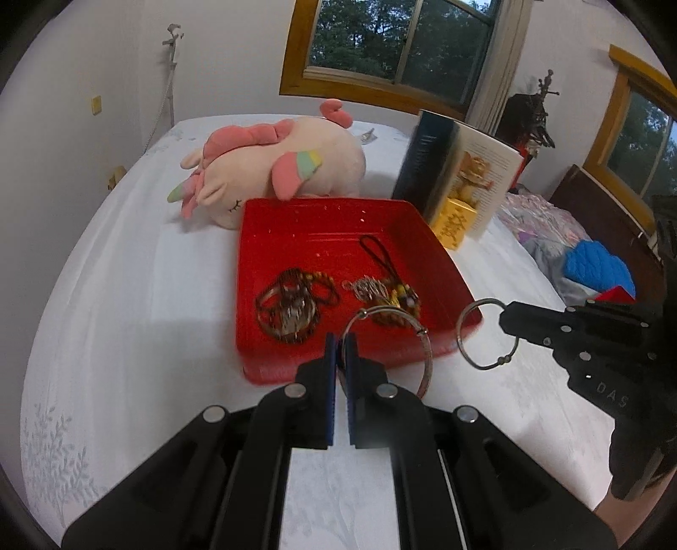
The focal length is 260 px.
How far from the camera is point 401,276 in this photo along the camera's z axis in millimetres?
371

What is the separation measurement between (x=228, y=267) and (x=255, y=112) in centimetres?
156.5

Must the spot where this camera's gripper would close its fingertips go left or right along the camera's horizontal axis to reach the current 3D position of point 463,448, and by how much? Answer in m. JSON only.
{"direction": "right", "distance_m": 0.034}

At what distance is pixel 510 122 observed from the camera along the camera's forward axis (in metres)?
1.567

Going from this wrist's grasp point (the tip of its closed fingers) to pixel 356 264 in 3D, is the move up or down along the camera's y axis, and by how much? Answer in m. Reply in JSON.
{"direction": "up", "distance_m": 0.055}

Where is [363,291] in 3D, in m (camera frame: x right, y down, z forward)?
(0.030, 0.017, 0.331)

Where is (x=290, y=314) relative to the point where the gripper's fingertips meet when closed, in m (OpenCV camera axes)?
(-0.055, 0.005, 0.154)

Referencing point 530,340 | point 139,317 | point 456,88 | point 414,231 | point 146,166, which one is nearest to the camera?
point 530,340

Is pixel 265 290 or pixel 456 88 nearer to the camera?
pixel 265 290

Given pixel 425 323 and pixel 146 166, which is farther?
pixel 146 166

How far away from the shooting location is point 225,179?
29.2cm

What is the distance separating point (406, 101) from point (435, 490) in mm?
2077

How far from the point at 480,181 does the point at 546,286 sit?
285mm

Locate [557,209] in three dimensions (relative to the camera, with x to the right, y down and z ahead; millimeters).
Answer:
(1977, -626, 1678)

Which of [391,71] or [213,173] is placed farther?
[391,71]

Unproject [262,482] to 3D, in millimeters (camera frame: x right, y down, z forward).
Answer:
(-18, 46, 44)

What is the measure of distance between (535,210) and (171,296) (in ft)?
7.672

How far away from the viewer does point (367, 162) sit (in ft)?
2.154

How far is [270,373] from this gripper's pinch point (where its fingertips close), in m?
0.111

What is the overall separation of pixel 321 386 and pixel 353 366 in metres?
0.017

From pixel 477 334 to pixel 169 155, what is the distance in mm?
814

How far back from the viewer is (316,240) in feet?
1.286

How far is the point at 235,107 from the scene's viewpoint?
4.310 feet

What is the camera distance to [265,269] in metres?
0.336

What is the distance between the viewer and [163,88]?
100.2 centimetres

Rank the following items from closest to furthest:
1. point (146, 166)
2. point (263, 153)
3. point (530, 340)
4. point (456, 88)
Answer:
point (530, 340) → point (263, 153) → point (146, 166) → point (456, 88)

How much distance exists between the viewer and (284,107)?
4.678 feet
